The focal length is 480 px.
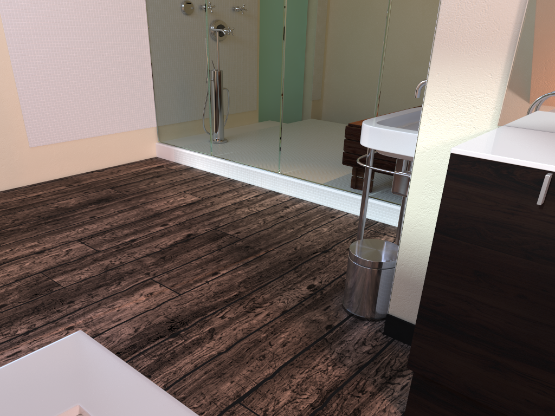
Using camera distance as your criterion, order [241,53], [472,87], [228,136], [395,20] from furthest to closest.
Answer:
1. [228,136]
2. [241,53]
3. [395,20]
4. [472,87]

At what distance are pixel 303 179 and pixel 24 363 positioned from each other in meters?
2.65

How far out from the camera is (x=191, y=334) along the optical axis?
1.84 m

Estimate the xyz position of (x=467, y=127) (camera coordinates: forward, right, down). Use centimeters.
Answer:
(140, 55, -29)

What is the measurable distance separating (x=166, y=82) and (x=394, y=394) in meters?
3.08

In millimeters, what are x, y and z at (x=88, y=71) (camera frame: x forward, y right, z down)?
(3479, -1368, -1131)

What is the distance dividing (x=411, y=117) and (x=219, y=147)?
187cm

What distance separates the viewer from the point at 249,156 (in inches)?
137

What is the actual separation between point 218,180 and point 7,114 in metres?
1.45

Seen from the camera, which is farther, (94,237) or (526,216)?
(94,237)

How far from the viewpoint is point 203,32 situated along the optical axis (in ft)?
11.1

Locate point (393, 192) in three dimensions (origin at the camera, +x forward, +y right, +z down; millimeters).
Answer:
(2165, 522, -156)

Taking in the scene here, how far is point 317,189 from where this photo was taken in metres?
3.14

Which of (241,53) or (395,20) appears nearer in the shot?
(395,20)

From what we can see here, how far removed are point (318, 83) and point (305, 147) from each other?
42cm

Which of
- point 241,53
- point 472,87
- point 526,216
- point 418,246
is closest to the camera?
point 526,216

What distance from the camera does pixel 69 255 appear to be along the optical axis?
2405 millimetres

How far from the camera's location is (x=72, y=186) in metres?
3.38

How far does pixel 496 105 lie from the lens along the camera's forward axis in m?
1.33

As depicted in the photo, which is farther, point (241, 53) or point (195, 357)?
point (241, 53)

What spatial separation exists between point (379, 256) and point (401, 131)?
1.57 ft

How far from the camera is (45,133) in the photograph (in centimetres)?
337

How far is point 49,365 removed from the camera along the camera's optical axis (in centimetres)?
67
